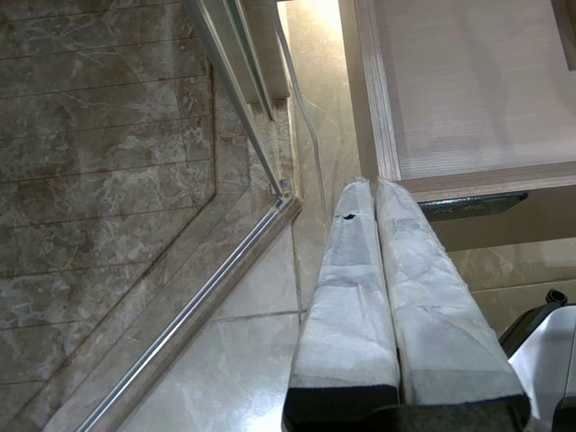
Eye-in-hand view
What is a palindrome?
A palindrome is a word or phrase that reads the same forwards and backwards.

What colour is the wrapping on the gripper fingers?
White

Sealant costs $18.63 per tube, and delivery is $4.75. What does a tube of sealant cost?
$18.63

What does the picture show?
A gripper with two white-wrapped fingers points down at a tiled floor, between a metal-framed shower enclosure and a pale wooden cabinet.

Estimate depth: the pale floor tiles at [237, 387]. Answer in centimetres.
65.4 centimeters.

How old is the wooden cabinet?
Can't tell from the photo

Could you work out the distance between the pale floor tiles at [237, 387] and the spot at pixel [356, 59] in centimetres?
49.0 centimeters.

